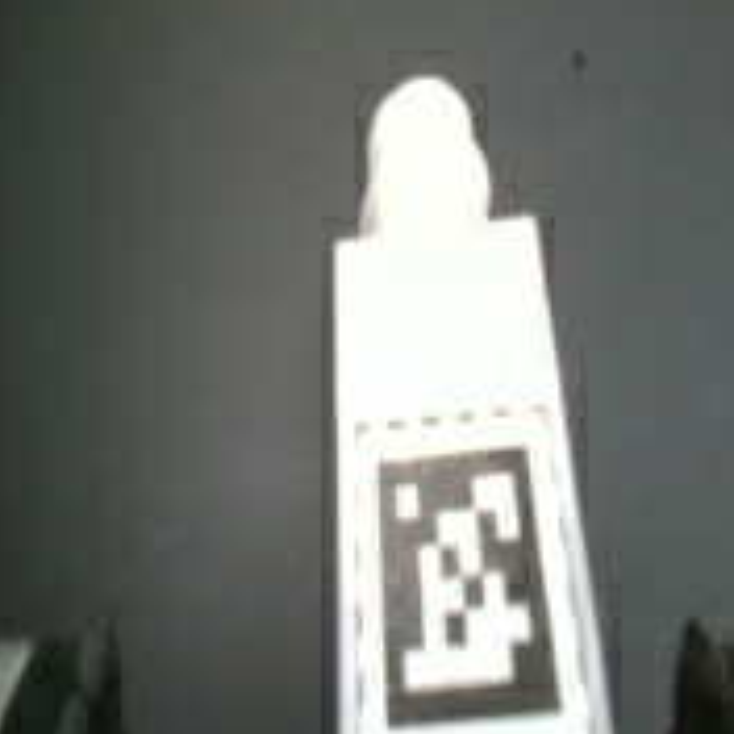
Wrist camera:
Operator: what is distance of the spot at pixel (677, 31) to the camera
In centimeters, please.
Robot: 15.3cm
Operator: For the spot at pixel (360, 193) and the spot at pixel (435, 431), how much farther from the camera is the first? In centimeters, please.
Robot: 5.7cm
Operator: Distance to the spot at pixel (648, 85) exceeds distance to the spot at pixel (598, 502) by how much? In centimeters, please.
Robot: 3.3cm
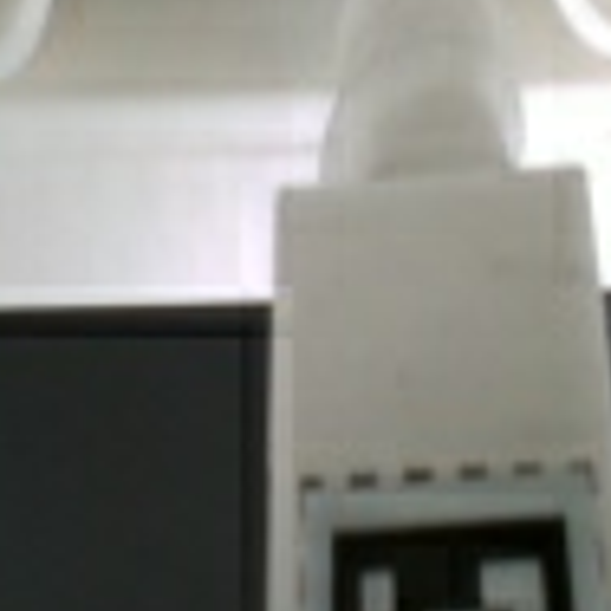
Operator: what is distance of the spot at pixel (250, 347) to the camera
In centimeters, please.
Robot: 24.5cm
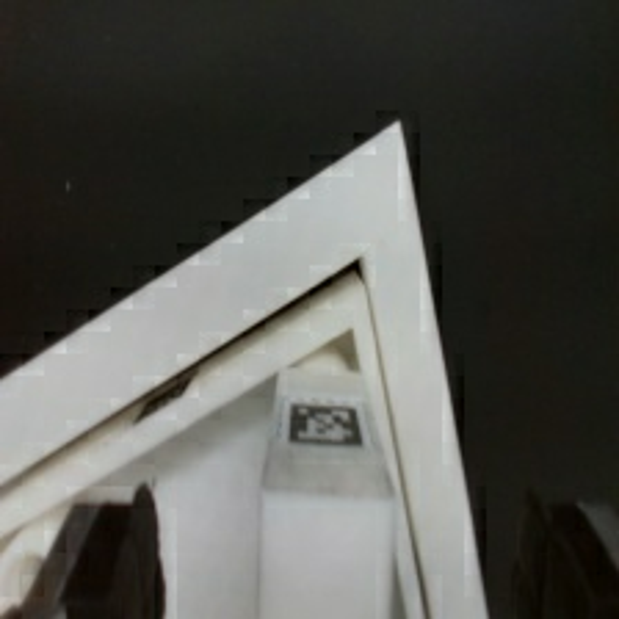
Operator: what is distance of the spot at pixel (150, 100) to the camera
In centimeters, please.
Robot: 17.8cm
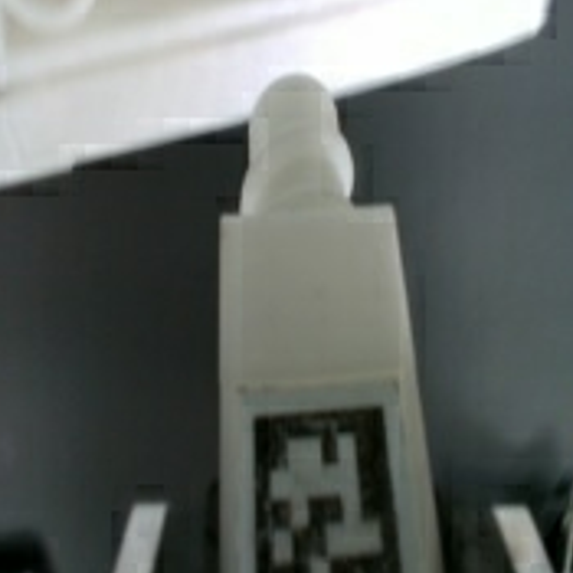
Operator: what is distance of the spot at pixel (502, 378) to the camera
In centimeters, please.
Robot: 35.8cm
